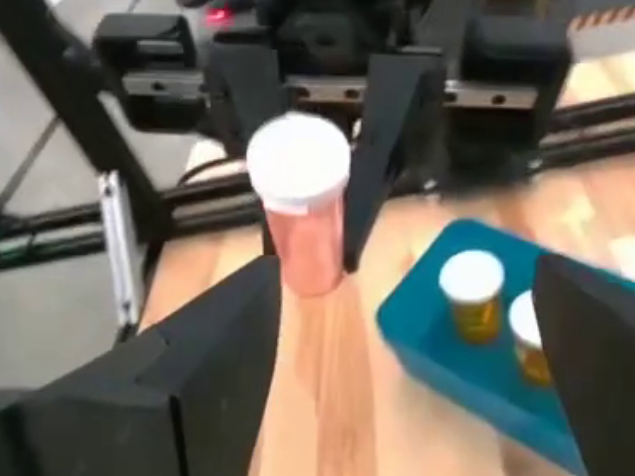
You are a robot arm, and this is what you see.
**Please report the distance between the lens and the teal bin near 471,370. Measure in centimeters.**
42.2 cm

**How wide is the white cap near 471,274 where the fingers would close on it, in centimeters?**
4.8 cm

**how far away is the white cap near 471,274 from the camera in this shot
Measure in centimeters.**
42.8 cm

